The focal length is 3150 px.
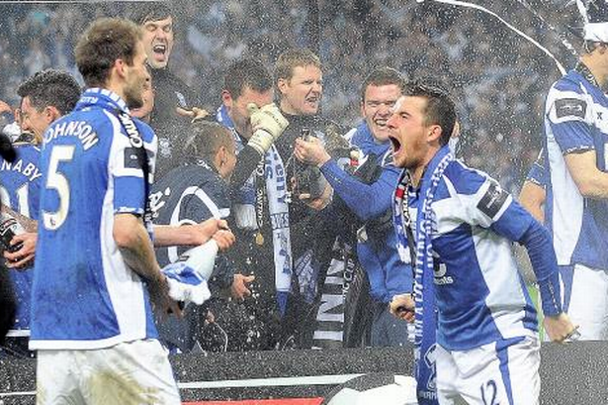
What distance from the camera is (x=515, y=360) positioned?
12.0 metres

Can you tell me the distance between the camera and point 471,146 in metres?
19.5

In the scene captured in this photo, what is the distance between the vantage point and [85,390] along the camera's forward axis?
422 inches

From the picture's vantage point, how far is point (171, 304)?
36.0 ft

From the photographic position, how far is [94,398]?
1070 cm

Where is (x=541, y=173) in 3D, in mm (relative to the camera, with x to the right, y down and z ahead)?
(1464, -177, 19417)

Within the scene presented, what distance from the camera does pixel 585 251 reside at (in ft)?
63.2

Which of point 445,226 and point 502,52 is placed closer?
point 445,226

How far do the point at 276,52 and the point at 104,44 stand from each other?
769cm

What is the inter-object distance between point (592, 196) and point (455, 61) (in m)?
1.18

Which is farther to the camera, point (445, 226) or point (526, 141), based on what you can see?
point (526, 141)

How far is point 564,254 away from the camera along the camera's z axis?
63.1ft

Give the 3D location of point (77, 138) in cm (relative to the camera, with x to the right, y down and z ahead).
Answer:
(-78, -22, 1083)

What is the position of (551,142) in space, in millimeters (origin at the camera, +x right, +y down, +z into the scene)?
(1520, -371, 19344)

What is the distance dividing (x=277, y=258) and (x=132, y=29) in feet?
24.8

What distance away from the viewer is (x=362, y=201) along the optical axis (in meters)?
18.8

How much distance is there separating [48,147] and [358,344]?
783 cm

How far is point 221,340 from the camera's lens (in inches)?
725

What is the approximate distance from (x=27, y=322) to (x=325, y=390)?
173cm

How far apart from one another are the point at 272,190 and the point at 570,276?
1.96 meters
